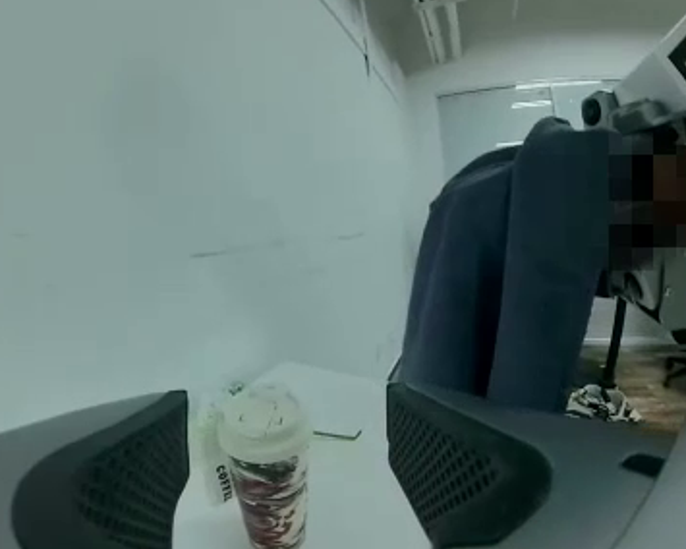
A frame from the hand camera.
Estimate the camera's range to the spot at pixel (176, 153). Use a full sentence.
Relative to the camera, the spot at pixel (176, 153) sits at a depth of 48.4 cm.
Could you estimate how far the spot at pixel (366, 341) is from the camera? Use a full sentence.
From where the picture was taken, the spot at pixel (366, 341) is about 154.7 cm away.
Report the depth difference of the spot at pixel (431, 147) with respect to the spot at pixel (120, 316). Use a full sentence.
The depth of the spot at pixel (431, 147) exceeds that of the spot at pixel (120, 316) by 214.9 cm.
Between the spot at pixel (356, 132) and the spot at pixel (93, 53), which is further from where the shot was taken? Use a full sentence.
Comparing the spot at pixel (93, 53) with the spot at pixel (356, 132), the object at greater depth is the spot at pixel (356, 132).
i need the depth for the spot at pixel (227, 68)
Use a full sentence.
The spot at pixel (227, 68) lies at roughly 58.2 cm from the camera.
